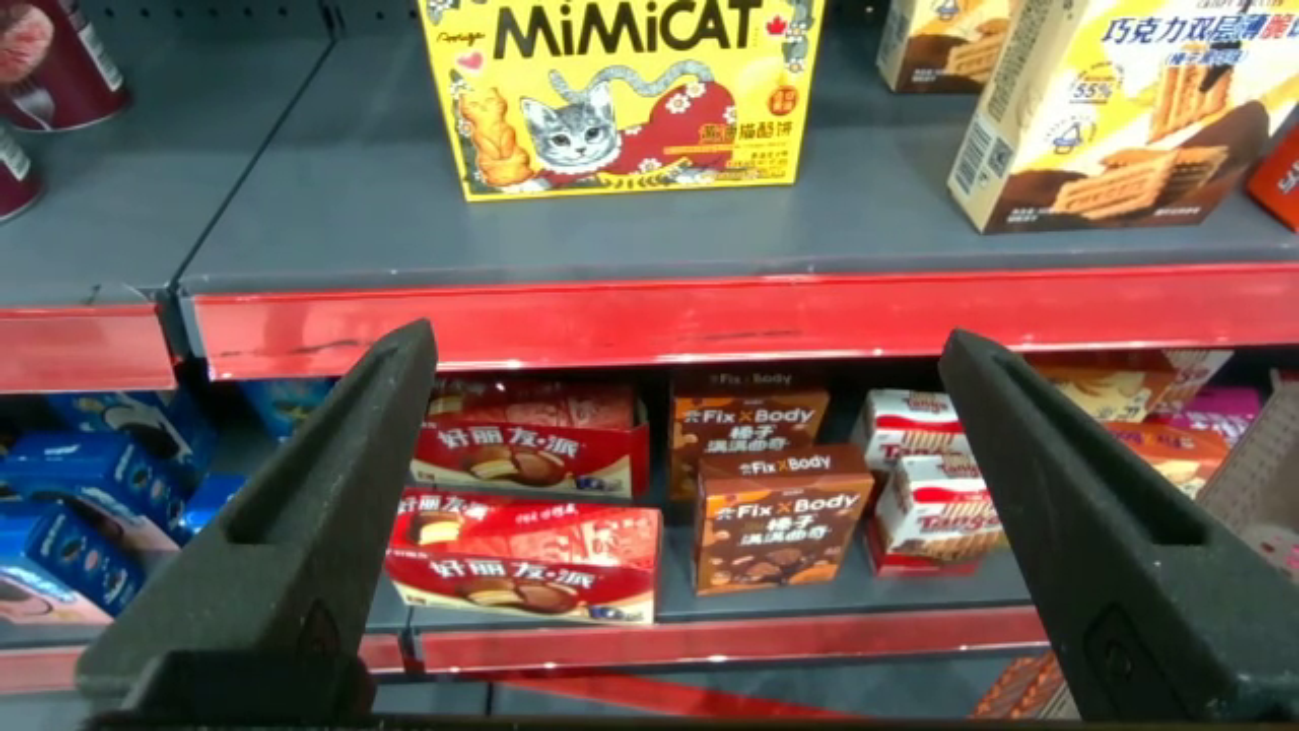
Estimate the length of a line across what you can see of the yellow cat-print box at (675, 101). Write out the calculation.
Actual size ≈ 18.6 cm
Edge pixels: (439, 101), (808, 101)
Size in the image = 808 - 439 = 369 px
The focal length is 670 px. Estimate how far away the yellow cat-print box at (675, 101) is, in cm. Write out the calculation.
Depth = focal length * actual size / size in the image = 670 * 18.6 / 369 = 33.8 cm
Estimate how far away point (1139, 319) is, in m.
0.351
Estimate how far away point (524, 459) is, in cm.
65.6
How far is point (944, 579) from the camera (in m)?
0.754
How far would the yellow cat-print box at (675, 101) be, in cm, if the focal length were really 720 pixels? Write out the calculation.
Depth = focal length * actual size / size in the image = 720 * 18.6 / 369 = 36.3 cm
